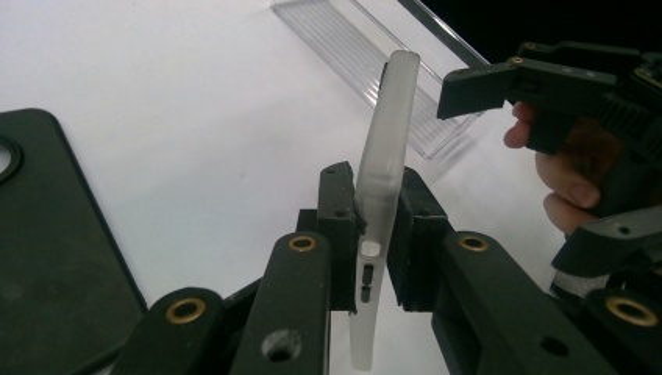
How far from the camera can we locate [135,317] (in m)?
0.176

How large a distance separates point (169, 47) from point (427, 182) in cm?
26.5

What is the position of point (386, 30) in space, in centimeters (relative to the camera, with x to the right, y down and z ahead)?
(7.3, -20.9, 44.9)

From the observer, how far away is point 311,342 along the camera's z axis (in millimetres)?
49

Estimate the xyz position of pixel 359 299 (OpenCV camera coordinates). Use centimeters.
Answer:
(0.8, 3.3, 9.9)

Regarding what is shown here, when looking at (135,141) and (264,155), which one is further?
(264,155)

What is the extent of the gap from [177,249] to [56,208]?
0.067m

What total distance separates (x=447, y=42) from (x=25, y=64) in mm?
485

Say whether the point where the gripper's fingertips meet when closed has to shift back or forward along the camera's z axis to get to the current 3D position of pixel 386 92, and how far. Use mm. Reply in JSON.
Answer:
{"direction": "back", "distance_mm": 22}

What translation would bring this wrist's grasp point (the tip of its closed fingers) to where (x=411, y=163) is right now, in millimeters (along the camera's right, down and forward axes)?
(70, -26, 225)

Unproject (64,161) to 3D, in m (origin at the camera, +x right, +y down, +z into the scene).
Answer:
(-0.160, -0.016, 0.202)

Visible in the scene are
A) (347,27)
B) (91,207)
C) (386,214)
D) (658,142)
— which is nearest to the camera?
(386,214)

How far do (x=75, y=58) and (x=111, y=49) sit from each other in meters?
0.027

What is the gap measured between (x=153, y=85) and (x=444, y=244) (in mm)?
272

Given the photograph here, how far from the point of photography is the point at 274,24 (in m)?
0.369

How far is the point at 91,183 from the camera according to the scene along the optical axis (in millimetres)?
212

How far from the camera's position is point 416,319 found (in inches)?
9.87

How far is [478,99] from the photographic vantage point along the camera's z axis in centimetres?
18.2

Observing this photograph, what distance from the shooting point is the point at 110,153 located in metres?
0.226

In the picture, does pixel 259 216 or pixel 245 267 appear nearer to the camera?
pixel 245 267

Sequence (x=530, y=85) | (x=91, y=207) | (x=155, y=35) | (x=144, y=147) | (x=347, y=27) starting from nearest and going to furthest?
(x=530, y=85) < (x=91, y=207) < (x=144, y=147) < (x=155, y=35) < (x=347, y=27)

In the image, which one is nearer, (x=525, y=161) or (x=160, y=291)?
(x=160, y=291)

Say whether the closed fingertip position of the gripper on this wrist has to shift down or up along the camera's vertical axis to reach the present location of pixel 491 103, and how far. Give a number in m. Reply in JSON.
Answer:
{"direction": "up", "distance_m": 0.048}

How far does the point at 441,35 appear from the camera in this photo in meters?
0.506

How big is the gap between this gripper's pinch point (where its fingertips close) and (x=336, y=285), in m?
0.037

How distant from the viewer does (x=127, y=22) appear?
291mm

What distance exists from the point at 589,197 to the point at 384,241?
15.8 cm
